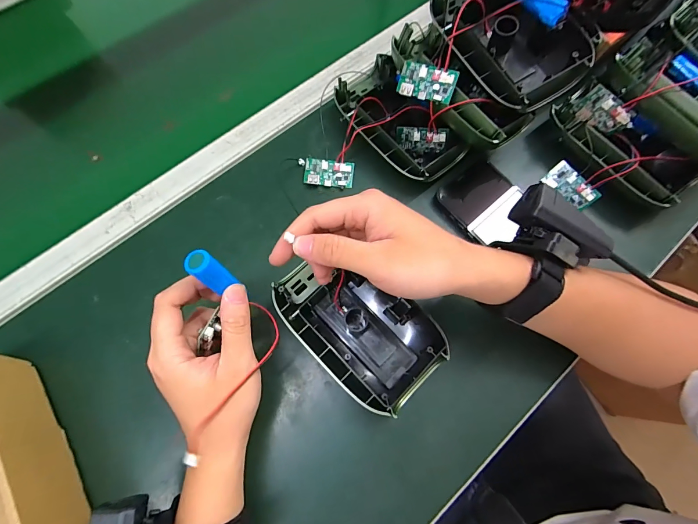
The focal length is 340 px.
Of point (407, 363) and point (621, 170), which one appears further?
point (621, 170)

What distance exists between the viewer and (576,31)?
31.5cm

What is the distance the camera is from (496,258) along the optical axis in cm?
24.2

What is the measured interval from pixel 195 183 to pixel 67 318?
186mm

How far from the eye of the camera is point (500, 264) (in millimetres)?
241

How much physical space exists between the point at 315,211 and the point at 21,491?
284 millimetres

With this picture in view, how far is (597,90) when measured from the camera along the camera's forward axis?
13.58 inches

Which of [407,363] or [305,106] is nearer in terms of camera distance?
[407,363]

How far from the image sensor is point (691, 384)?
0.905 ft

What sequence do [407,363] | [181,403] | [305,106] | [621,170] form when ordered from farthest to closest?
1. [305,106]
2. [621,170]
3. [407,363]
4. [181,403]

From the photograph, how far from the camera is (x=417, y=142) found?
381 mm

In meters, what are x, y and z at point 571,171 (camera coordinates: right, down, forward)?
(0.244, -0.099, 0.373)

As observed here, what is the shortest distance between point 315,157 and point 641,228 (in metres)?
0.373

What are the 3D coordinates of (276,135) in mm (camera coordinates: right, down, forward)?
(-88, -152, 410)

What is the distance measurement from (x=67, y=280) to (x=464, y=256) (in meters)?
0.395

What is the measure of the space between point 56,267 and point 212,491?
0.949 ft

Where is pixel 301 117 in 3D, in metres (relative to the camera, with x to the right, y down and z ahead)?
(-0.058, -0.178, 0.418)

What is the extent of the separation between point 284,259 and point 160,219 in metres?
0.210

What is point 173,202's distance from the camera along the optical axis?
1.251 ft

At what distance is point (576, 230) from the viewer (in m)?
0.245

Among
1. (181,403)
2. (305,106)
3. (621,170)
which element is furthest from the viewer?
(305,106)

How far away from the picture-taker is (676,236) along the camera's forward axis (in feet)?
1.229

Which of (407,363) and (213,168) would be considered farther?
(213,168)
